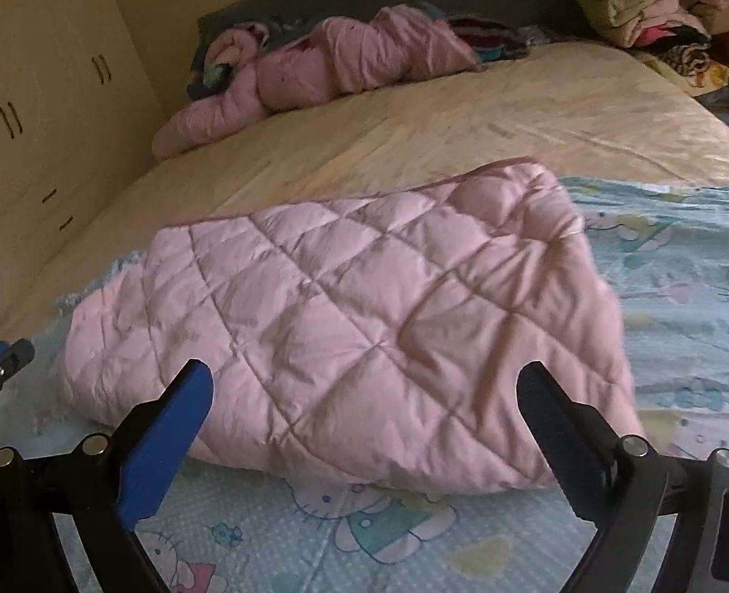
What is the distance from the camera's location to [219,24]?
4.183 feet

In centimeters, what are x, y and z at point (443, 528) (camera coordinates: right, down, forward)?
(5.0, 15.0, 20.7)

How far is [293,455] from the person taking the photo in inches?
8.47

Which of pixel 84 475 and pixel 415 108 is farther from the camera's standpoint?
pixel 415 108

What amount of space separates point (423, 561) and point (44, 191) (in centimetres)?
240.6

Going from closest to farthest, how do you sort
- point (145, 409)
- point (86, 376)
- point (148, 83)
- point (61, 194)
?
point (145, 409) < point (86, 376) < point (61, 194) < point (148, 83)

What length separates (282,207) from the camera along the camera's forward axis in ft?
1.273

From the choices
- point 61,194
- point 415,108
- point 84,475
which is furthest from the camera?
point 61,194

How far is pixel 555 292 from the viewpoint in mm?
213

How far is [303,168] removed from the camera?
74.9 cm

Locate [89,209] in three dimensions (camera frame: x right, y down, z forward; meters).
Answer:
(-1.708, -0.494, 1.845)

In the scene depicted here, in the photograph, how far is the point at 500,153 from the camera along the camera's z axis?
0.553 m

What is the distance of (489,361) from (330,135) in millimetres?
813

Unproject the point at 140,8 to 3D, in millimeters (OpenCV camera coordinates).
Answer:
(-1595, -1958, 1707)

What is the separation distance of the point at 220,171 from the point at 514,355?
0.984 metres

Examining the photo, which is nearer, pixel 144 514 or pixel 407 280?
pixel 144 514

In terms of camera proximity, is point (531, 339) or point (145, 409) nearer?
point (145, 409)

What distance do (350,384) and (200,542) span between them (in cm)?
18.7

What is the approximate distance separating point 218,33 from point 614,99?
154.5 centimetres

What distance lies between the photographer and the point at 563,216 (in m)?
0.268

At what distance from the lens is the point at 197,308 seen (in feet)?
0.980

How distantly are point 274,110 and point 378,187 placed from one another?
0.963 metres

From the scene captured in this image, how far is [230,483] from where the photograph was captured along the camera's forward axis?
10.62 inches
